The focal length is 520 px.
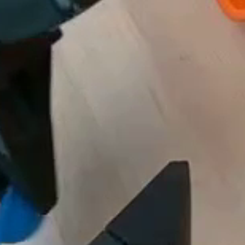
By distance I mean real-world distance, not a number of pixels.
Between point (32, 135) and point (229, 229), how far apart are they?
9.9 centimetres

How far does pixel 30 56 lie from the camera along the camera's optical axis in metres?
0.21

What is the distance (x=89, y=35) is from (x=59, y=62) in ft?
0.08

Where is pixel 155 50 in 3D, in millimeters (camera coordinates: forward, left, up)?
(285, -19, 40)

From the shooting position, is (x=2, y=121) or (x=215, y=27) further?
(x=215, y=27)

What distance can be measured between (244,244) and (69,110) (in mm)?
128

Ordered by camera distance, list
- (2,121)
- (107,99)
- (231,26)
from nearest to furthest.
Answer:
(2,121) → (231,26) → (107,99)

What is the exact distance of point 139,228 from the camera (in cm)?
7.3

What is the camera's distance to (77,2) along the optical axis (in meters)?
0.14

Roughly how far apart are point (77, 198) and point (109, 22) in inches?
4.05

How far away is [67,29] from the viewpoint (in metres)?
0.32

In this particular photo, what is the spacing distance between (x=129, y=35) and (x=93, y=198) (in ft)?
0.31

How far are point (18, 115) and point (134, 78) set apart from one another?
9.0 centimetres

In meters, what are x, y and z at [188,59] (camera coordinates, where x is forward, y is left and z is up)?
(0.273, -0.036, 0.034)

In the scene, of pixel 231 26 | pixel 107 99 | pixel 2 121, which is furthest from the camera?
pixel 107 99

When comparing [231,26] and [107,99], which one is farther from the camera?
[107,99]

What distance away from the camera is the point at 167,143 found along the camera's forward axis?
26.7 cm

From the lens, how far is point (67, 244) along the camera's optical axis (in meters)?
0.28

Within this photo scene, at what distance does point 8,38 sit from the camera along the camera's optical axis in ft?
0.52

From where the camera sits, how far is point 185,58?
0.897ft

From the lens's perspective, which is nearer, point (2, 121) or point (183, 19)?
point (2, 121)

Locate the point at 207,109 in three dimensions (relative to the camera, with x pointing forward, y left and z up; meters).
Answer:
(0.259, -0.043, 0.007)

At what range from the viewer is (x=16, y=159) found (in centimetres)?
21.3
